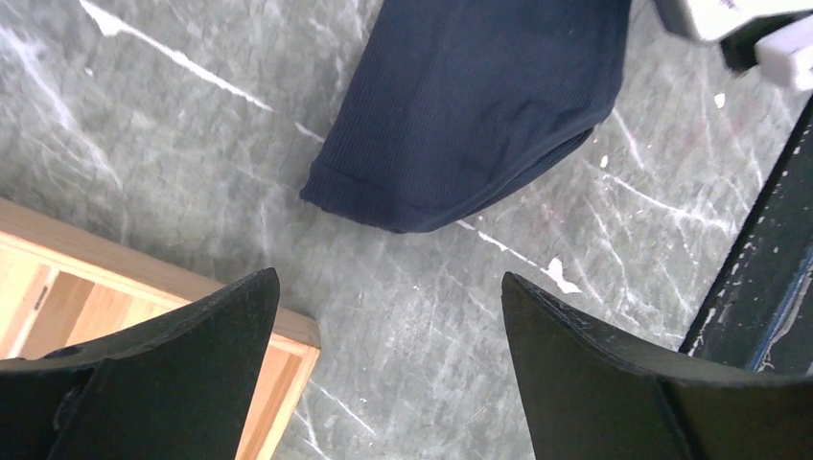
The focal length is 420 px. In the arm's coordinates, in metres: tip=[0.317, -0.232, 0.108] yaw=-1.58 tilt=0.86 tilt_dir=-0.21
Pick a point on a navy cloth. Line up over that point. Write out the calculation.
Navy cloth: pixel (483, 88)
Spot straight below the gripper: (357, 254)
Error right in the image ~ 0.074 m
Error up in the image ~ 0.100 m
Image right, in the arm's axes = (cos(yaw), sin(yaw)) = (cos(-1.58), sin(-1.58)) = (-0.009, -1.000)
Image up, in the arm's axes = (-sin(yaw), cos(yaw)) = (1.000, -0.009)
Move = error right * image right + error up * image up = 0.074 * (-0.009, -1.000) + 0.100 * (1.000, -0.009) = (0.099, -0.075) m
New position = tip + move = (0.317, -0.232) + (0.099, -0.075) = (0.416, -0.307) m
Length of the move = sqrt(0.099**2 + (-0.075)**2) = 0.124 m
Lined up before moving (within 0.02 m)? 0.124 >= 0.02, so no
